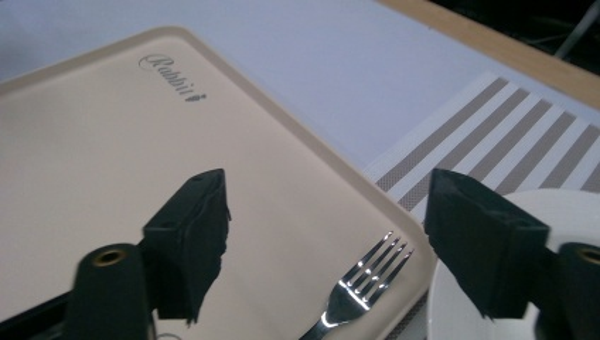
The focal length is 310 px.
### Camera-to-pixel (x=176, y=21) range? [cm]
38.1

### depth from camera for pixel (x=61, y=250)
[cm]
20.7

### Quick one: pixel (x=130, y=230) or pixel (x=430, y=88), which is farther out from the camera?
pixel (x=430, y=88)

